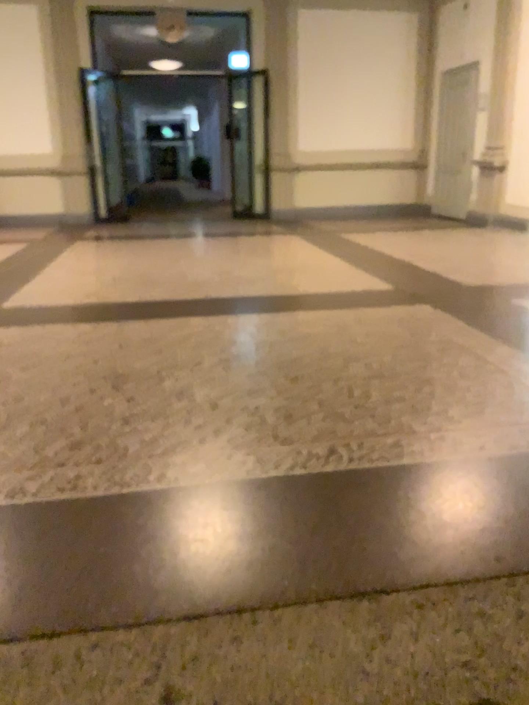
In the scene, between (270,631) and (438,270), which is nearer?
(270,631)

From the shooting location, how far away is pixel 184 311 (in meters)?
3.70

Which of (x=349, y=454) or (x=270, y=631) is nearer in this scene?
(x=270, y=631)

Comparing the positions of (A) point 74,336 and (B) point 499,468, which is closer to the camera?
(B) point 499,468

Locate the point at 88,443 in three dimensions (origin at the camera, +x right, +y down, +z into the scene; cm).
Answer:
(-59, 34, 203)

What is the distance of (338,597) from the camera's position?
129 cm

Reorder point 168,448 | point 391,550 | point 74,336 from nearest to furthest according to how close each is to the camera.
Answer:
1. point 391,550
2. point 168,448
3. point 74,336

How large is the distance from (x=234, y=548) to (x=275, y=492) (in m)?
0.27

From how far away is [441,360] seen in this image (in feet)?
9.00

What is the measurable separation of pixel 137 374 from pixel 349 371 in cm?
94

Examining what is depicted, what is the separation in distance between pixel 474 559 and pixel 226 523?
2.00 feet

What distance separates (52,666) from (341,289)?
11.1ft

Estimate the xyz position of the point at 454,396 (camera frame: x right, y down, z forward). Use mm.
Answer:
(746, 202, 2336)

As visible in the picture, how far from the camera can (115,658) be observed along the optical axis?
1.14m

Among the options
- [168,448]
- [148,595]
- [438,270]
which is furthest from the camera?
[438,270]

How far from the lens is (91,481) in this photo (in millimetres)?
1783

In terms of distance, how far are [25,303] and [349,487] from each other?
305cm

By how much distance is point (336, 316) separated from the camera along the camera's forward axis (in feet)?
11.6

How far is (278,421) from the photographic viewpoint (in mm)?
2160

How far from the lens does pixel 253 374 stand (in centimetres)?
262

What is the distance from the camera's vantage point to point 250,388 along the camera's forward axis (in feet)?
8.11

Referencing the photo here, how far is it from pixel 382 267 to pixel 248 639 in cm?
404

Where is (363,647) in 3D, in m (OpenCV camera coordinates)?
(0.19, 0.58, 1.15)
